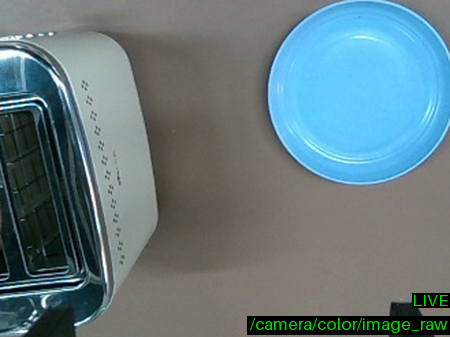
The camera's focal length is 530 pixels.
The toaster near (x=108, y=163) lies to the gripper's left.
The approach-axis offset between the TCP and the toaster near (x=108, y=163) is 29.8 cm.
